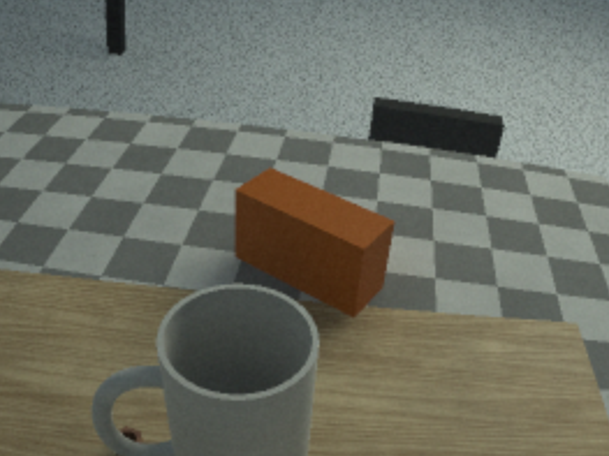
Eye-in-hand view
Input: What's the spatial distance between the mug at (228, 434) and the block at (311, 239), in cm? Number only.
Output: 18.9
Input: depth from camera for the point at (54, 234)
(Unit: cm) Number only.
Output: 50.1
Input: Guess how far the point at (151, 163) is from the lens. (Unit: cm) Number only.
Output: 59.9
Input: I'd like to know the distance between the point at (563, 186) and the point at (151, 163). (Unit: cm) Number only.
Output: 40.4
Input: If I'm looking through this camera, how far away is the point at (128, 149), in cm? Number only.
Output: 61.9
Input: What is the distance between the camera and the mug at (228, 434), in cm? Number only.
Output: 26.8
